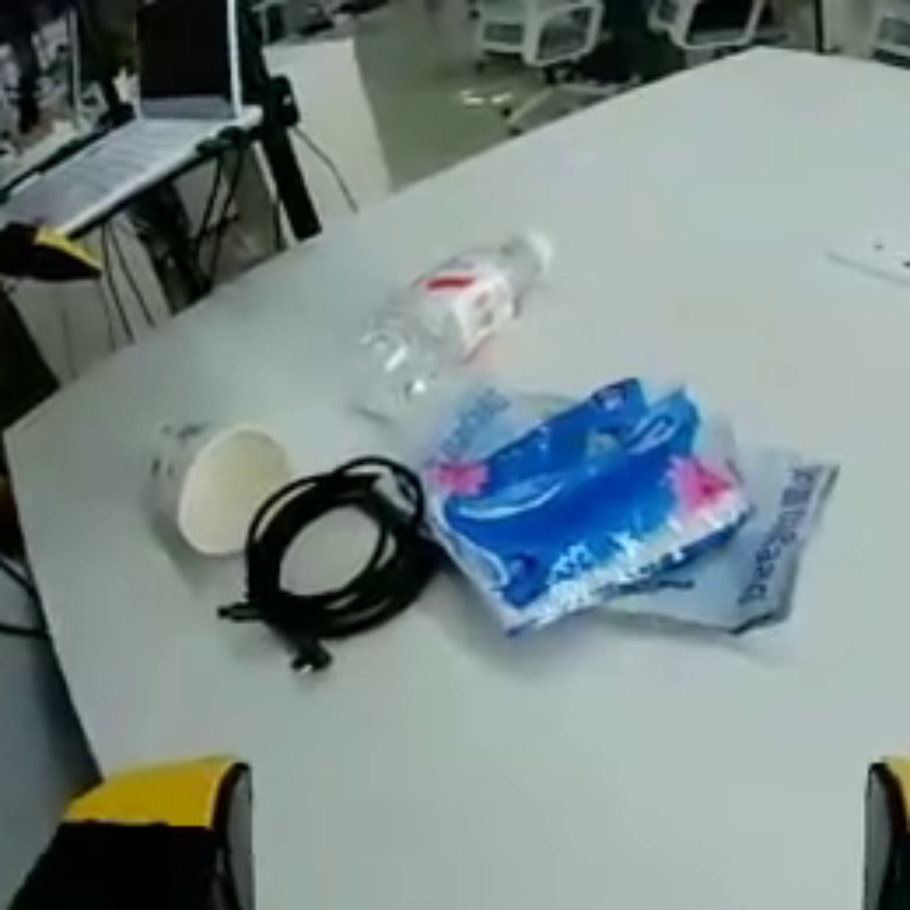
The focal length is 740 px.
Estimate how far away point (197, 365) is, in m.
0.558
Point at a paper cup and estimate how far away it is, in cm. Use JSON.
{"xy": [211, 477], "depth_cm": 36.1}
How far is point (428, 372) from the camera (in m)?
0.456
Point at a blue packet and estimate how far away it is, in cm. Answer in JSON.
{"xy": [561, 505], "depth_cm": 32.7}
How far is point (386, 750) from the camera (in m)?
0.284
